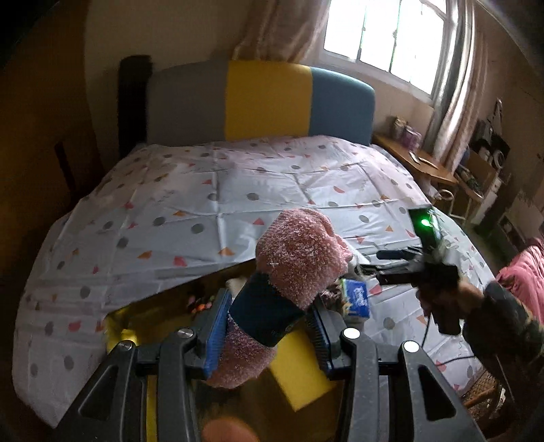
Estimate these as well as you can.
[request] Farther one, the wooden desk at pixel (x=431, y=172) or the yellow box at pixel (x=299, y=370)?
A) the yellow box
B) the wooden desk
[reply] B
[request] Verify: point (x=154, y=76) has smaller depth from the camera than point (x=203, y=259).
A) No
B) Yes
[reply] A
[request] how far the yellow box at pixel (x=299, y=370) from point (x=179, y=338)
A) 31.4 centimetres
B) 22.2 centimetres
C) 15.7 centimetres
D) 11.1 centimetres
[reply] B
[request] am i right that the rolled pink towel at pixel (x=295, y=258) is further from camera than point (x=251, y=189)
A) Yes
B) No
[reply] B
[request] If you measured from the camera, would point (x=385, y=294) or point (x=179, y=338) be closer?
A) point (x=385, y=294)
B) point (x=179, y=338)
[reply] B
[request] At what distance from the camera does point (x=168, y=302) appear?
A) 18.3 centimetres
B) 29.1 centimetres
[reply] B
